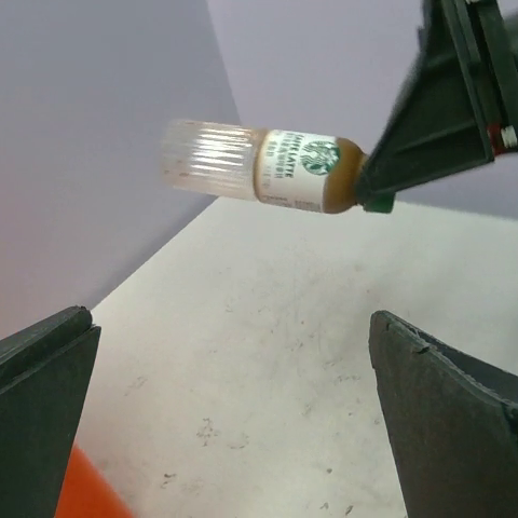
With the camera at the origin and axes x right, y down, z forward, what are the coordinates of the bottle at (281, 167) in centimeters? (2.3, -6.3, 30.5)
